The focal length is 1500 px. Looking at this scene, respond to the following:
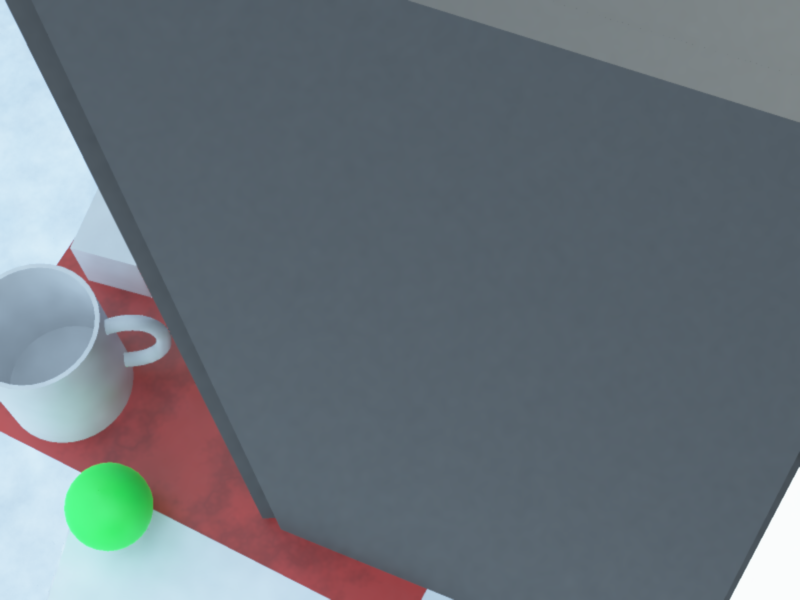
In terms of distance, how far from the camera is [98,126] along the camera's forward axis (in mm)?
536

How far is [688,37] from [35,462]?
162.0 cm

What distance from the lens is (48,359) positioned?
1.04 meters

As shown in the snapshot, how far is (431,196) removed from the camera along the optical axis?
0.48m

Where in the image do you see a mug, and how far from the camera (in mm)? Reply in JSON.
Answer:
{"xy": [54, 343], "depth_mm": 1049}

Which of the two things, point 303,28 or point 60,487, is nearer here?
point 303,28

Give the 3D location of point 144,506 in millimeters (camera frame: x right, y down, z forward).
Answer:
(-163, 132, 955)

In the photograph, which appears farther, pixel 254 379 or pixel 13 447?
pixel 13 447

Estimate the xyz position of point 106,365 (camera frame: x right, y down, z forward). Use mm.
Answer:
(-191, 43, 976)

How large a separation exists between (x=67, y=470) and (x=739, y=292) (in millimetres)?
1533

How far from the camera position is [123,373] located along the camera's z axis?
3.318 ft

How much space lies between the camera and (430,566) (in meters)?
0.90

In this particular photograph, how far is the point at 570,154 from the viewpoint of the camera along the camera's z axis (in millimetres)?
419

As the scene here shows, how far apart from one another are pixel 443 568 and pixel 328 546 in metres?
0.10

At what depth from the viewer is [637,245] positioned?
44.9cm

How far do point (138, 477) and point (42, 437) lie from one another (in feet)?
0.31

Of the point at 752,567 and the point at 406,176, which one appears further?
the point at 752,567

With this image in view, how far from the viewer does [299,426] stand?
2.493 feet
